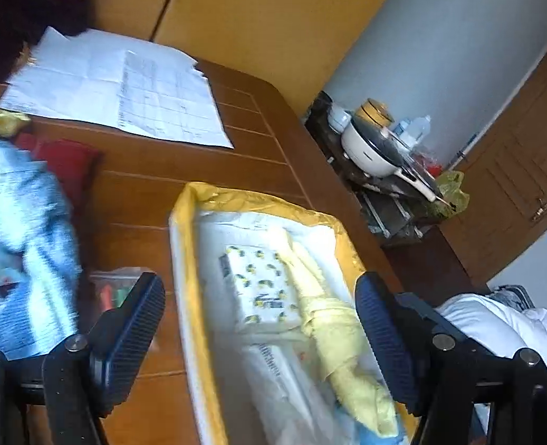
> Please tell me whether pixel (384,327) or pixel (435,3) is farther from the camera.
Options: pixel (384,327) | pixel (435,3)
pixel (435,3)
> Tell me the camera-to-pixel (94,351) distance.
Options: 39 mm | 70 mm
70 mm
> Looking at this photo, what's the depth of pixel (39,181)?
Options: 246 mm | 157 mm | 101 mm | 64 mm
157 mm
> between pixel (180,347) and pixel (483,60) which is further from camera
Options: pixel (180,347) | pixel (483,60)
pixel (483,60)
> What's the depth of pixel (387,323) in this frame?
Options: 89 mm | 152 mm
89 mm
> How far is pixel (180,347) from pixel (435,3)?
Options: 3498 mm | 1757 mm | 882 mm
1757 mm
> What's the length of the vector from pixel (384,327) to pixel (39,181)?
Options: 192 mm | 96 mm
192 mm
